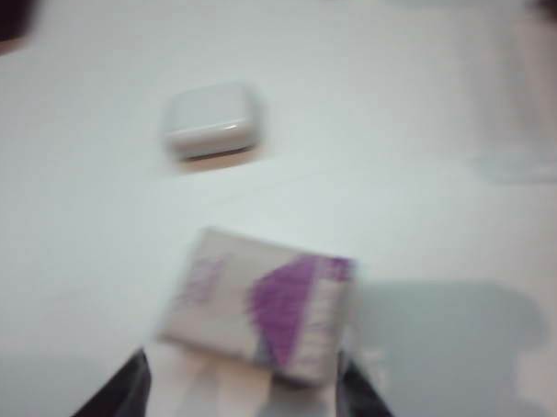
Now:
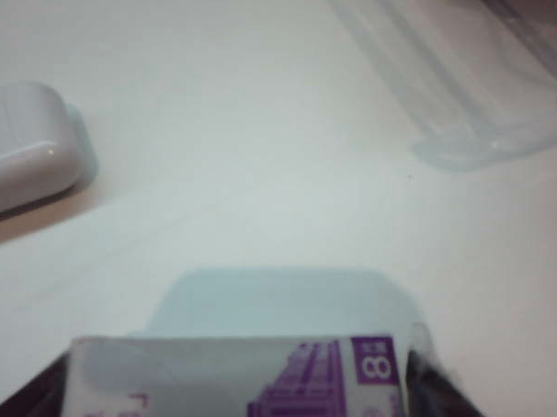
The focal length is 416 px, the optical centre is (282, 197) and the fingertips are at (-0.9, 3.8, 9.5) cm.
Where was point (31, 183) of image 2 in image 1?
[226, 142]
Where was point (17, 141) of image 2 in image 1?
[222, 118]
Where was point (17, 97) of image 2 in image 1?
[227, 92]
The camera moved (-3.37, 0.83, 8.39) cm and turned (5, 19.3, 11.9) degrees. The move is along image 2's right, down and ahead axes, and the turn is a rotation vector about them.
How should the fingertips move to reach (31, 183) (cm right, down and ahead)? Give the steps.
In image 1: (226, 142)
Lens distortion: small
Without the rotation = (226, 142) rotated by (-5, -19.3, -11.9) degrees = (64, 204)
Shift in x = 64 − 31 = 33 px
Pixels from centre = 64 − 282 = -218 px
Depth = (focal length × move right − pixels from centre × move ahead) ÷ shift = (416 × (-3.37) − (-218) × 8.39) ÷ 33 = (-1401.92 − (-1829.02)) ÷ 33 = 427.1 ÷ 33 = 12.9 cm
Right of the camera = (x − centre x) × depth ÷ focal length = (31 − 282) × 12.9 ÷ 416 = -7.8 cm
Down from the camera = (y − centre y) × depth ÷ focal length = (183 − 197) × 12.9 ÷ 416 = -0.4 cm
From the fingertips = (right, down, depth) − fingertips = (-7.8, -0.4, 12.9) − (-0.9, 3.8, 9.5) = (-6.9, -4.2, 3.4) cm
Between the fingers? no
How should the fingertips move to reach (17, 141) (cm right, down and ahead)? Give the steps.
In image 1: (222, 118)
Lens distortion: small
Without the rotation = (222, 118) rotated by (-5, -19.3, -11.9) degrees = (54, 179)
Shift in y = 179 − 141 = 38 px
Pixels from centre = 179 − 197 = -18 px
Depth = (focal length × move down − pixels from centre × move ahead) ÷ shift = (416 × 0.83 − (-18) × 8.39) ÷ 38 = (345.28 − (-151.02)) ÷ 38 = 496.3 ÷ 38 = 13.1 cm
Right of the camera = (x − centre x) × depth ÷ focal length = (17 − 282) × 13.1 ÷ 416 = -8.3 cm
Down from the camera = (y − centre y) × depth ÷ focal length = (141 − 197) × 13.1 ÷ 416 = -1.8 cm
From the fingertips = (right, down, depth) − fingertips = (-8.3, -1.8, 13.1) − (-0.9, 3.8, 9.5) = (-7.4, -5.6, 3.6) cm
Between the fingers? no
